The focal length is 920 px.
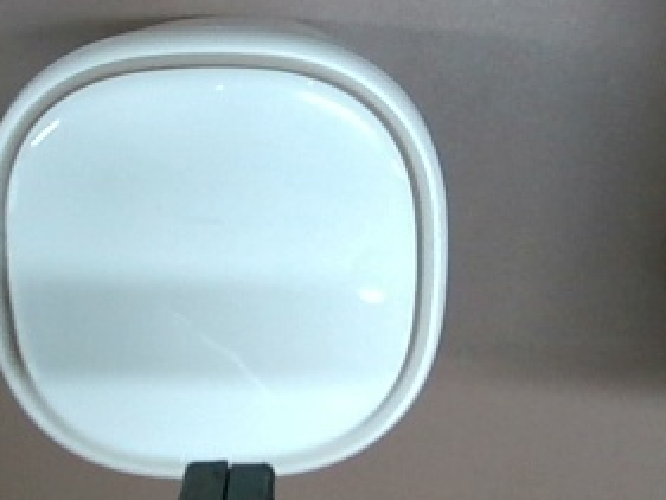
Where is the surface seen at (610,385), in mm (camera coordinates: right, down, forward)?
(125, 60, 425)

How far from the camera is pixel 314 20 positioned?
0.370m

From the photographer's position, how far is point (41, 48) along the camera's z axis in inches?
14.46

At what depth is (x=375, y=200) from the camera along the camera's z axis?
0.836 ft

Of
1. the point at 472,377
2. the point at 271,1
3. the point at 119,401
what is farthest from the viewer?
the point at 472,377

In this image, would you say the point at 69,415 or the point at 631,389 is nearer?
the point at 69,415

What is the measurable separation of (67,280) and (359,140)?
90mm

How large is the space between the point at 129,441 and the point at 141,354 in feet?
0.092

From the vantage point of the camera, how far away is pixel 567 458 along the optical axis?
1.427 ft

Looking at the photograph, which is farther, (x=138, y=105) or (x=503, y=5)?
(x=503, y=5)

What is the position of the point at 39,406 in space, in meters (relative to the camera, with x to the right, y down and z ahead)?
(-0.086, 0.045, 0.266)

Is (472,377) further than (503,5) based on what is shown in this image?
Yes

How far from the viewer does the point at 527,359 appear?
1.375 ft

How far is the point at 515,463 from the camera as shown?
0.434m

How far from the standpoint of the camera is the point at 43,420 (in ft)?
0.880

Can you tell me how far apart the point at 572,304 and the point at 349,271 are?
18.5 centimetres

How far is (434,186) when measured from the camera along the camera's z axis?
256 mm

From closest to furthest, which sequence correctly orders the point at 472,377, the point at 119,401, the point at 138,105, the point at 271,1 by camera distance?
the point at 138,105, the point at 119,401, the point at 271,1, the point at 472,377

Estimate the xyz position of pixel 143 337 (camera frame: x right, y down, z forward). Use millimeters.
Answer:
(-54, 25, 260)

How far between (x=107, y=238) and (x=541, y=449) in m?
0.259

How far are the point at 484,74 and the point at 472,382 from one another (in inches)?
5.48

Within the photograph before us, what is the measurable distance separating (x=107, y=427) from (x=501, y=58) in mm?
219

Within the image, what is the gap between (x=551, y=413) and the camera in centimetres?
42.8
